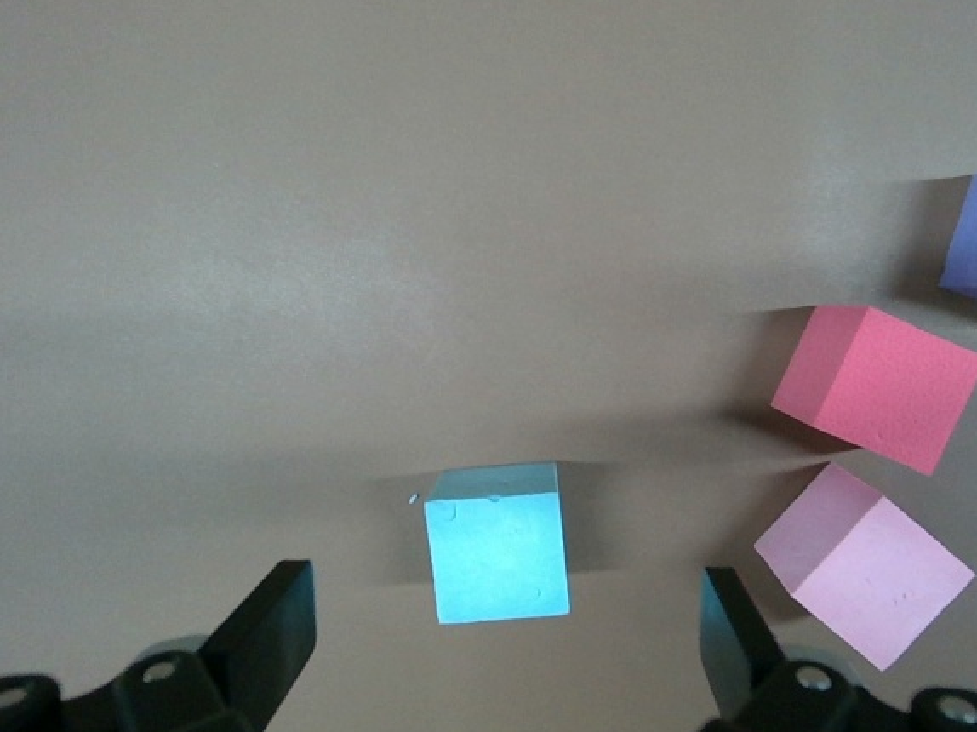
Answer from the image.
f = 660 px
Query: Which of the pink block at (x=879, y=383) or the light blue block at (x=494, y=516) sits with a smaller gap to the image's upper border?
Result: the pink block
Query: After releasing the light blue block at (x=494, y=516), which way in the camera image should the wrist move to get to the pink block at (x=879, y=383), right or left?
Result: right
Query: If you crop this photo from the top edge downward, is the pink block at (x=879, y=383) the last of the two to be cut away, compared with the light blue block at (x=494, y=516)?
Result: no
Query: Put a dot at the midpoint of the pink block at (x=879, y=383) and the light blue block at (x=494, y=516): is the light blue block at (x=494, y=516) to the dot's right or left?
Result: left
